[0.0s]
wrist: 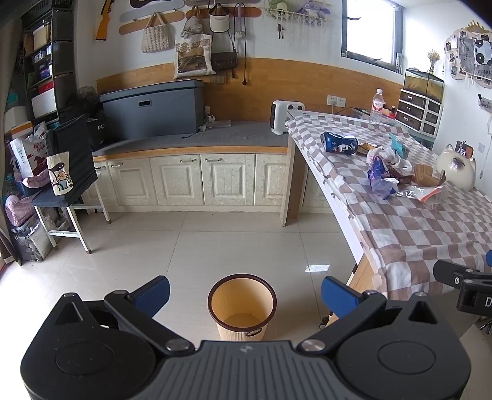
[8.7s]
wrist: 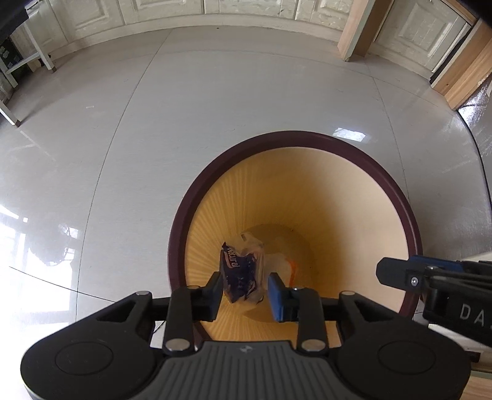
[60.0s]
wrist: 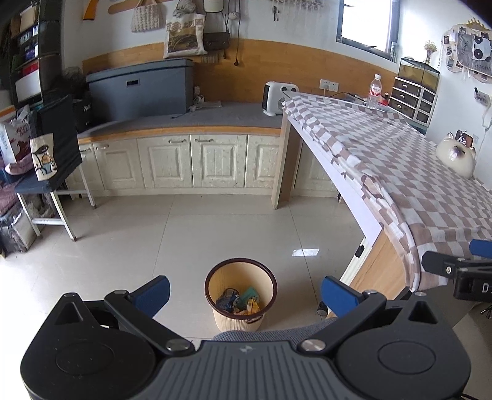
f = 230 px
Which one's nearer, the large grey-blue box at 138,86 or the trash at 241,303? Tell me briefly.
the trash
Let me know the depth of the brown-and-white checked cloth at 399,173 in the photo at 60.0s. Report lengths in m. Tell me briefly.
0.42 meters from the camera.
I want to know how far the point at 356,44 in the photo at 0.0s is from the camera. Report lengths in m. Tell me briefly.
Around 1.34 meters.
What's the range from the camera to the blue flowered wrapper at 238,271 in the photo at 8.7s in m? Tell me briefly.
It's 0.36 meters away.
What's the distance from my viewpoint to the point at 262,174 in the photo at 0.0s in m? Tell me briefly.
That's 1.45 meters.
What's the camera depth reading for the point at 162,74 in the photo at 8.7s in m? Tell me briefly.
The depth is 0.57 meters.
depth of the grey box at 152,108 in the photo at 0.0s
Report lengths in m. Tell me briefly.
About 1.33 meters from the camera.
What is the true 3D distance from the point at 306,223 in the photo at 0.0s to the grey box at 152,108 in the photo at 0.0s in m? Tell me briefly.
1.34 meters
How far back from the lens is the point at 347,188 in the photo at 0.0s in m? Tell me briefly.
The camera is 0.44 meters from the point at 347,188 in the photo at 0.0s.
